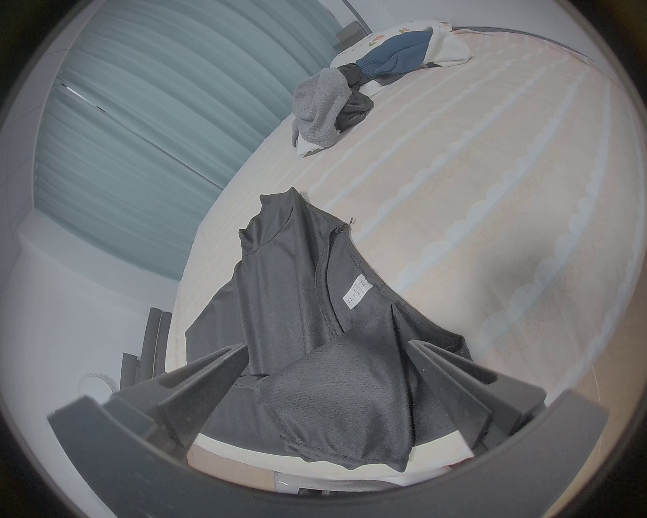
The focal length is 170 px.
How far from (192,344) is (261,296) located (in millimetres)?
371

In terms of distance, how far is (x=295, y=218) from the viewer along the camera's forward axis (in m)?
0.260

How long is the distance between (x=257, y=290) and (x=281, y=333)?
9.9 centimetres

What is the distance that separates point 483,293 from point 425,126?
24.2cm

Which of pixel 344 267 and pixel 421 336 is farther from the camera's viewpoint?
pixel 344 267

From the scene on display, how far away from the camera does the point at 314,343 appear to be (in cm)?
16.6

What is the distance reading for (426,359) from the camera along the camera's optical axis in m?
0.069

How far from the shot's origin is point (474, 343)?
9.1 cm

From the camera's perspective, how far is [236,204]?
65.2cm

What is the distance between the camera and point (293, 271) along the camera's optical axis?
0.239 metres

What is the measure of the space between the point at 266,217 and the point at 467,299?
0.369 meters

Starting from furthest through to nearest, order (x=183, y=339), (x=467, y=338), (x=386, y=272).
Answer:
(x=183, y=339) → (x=386, y=272) → (x=467, y=338)

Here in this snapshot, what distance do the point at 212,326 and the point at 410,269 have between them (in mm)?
426

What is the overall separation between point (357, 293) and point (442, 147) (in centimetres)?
20.5

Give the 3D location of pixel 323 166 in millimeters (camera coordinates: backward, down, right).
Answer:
(-315, -181, 0)

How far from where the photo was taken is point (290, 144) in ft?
1.751

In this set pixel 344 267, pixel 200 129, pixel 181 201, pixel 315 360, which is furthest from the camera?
pixel 181 201

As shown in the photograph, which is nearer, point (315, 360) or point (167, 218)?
point (315, 360)

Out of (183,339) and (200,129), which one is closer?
(183,339)

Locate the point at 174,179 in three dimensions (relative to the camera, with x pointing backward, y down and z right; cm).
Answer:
(-121.2, -73.4, -137.3)

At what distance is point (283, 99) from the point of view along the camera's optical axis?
106.2 centimetres

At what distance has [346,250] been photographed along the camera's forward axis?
197 mm

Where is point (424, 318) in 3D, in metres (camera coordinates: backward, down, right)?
(-0.120, 0.046, 0.078)
